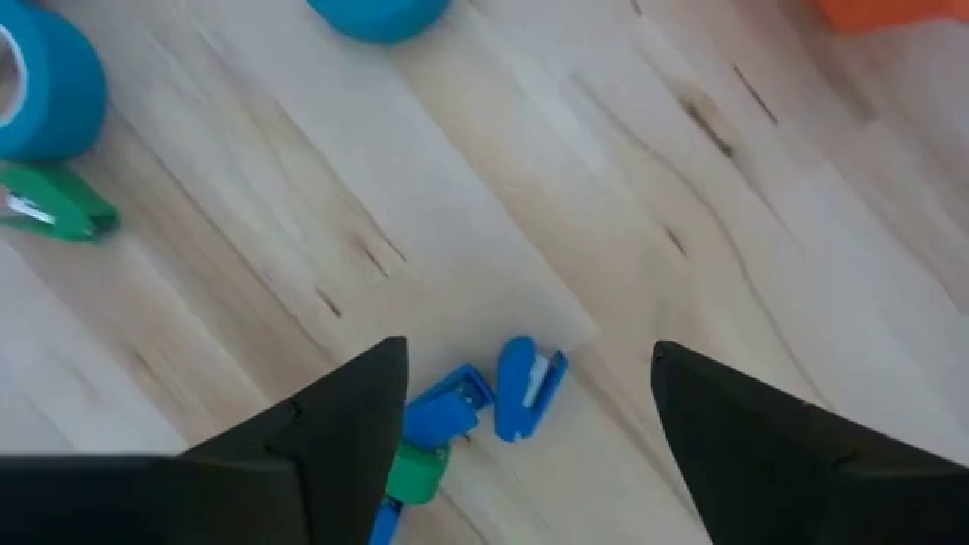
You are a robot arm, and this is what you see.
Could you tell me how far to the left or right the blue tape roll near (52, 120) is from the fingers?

left 0.172 m

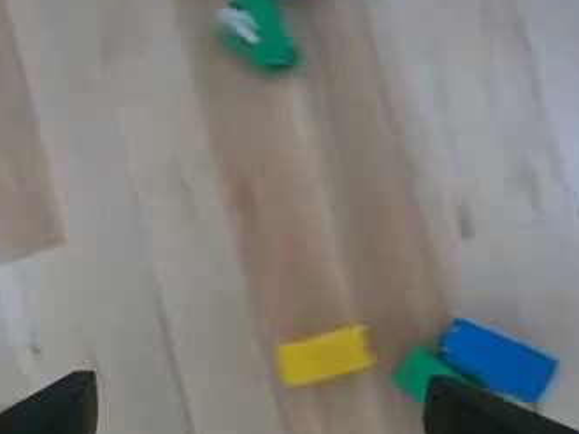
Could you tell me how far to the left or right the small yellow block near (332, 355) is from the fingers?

right 0.039 m

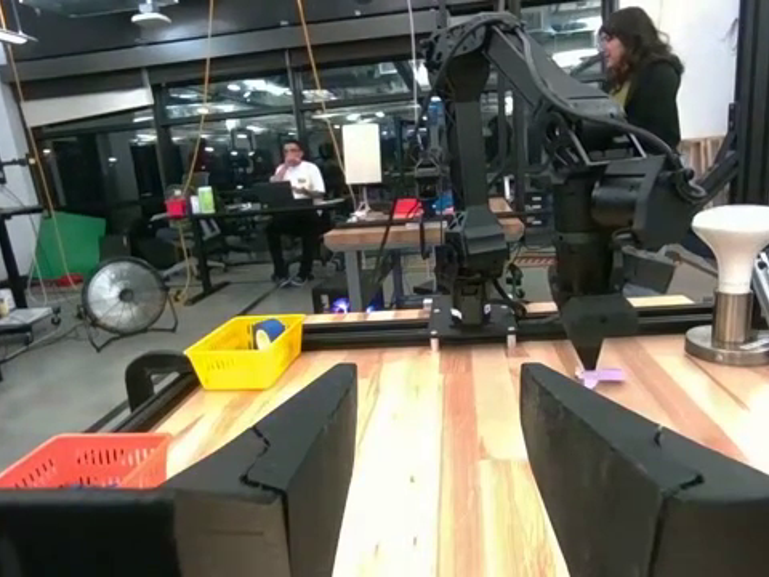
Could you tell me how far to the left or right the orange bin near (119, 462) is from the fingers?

left 0.245 m

